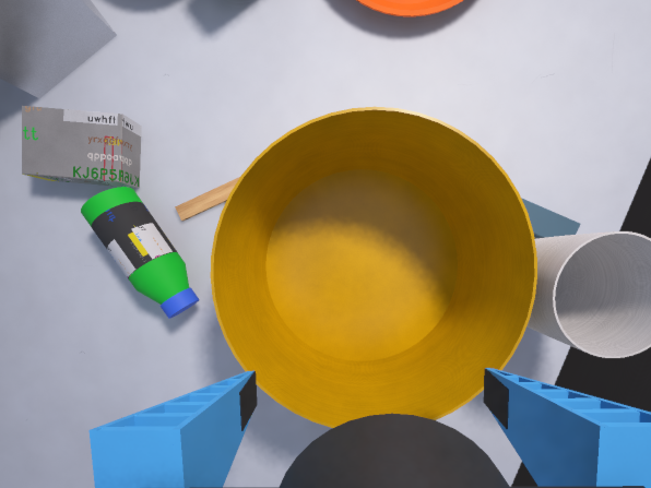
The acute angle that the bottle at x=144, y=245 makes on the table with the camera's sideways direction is 56 degrees.
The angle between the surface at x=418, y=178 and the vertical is 7 degrees.
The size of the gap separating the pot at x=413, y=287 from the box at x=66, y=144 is 127 millimetres.
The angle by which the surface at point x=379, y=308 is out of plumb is 90 degrees.
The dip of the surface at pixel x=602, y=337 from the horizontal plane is 90 degrees.
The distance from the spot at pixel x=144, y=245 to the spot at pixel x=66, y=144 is 111 millimetres.
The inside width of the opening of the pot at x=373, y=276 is 196 millimetres.
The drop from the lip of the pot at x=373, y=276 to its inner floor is 113 millimetres.
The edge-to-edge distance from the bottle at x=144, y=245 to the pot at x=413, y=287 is 57 millimetres.
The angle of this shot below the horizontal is 87 degrees.
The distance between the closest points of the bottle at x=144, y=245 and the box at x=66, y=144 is 5 millimetres.
